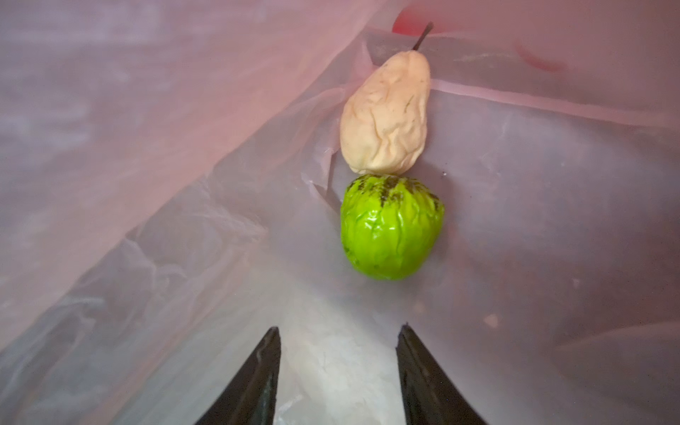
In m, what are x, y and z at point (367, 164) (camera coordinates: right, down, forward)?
(0.024, -0.030, 0.181)

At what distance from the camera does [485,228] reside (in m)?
0.18

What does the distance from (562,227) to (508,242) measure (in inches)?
1.45

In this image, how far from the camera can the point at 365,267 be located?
161 mm

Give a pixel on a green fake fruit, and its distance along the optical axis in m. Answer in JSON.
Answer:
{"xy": [391, 227], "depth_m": 0.148}

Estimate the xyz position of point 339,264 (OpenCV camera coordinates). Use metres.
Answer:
(0.003, 0.046, 0.204)

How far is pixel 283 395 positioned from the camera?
19.2 cm

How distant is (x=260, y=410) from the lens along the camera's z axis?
7.8 cm

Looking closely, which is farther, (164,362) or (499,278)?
(164,362)

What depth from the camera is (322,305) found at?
0.20m

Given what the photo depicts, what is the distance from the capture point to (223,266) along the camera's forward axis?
231mm

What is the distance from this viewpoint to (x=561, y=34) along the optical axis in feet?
0.66

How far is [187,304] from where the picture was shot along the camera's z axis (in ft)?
0.76

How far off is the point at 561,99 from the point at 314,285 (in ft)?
0.80

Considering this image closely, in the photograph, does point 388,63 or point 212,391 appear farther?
point 212,391

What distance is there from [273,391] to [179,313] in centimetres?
19.7

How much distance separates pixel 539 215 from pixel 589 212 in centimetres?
3.0

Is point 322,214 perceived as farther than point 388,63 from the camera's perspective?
Yes
